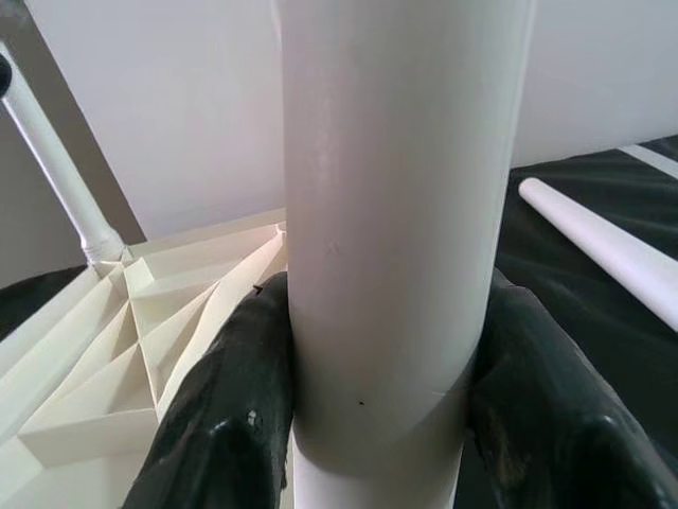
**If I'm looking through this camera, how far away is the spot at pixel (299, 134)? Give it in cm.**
Around 6.2 centimetres.

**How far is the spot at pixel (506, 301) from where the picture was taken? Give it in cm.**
Around 7.1 centimetres.

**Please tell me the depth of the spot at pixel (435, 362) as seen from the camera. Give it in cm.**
Around 6.5 centimetres.

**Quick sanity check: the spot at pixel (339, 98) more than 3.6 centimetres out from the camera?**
Yes.

